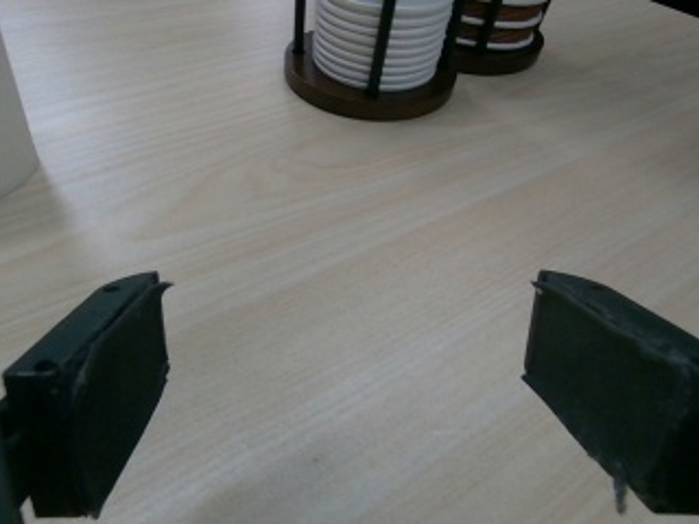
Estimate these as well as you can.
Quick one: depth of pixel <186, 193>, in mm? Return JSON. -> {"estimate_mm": 212}
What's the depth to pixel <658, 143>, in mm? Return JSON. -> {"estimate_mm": 291}
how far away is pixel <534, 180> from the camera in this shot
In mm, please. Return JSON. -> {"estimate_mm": 251}
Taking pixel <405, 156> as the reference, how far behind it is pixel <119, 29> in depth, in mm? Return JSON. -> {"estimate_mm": 68}
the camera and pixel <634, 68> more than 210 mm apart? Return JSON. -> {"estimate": true}
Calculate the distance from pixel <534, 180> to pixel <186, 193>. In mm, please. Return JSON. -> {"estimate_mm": 173}
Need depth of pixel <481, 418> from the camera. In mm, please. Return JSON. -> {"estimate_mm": 157}
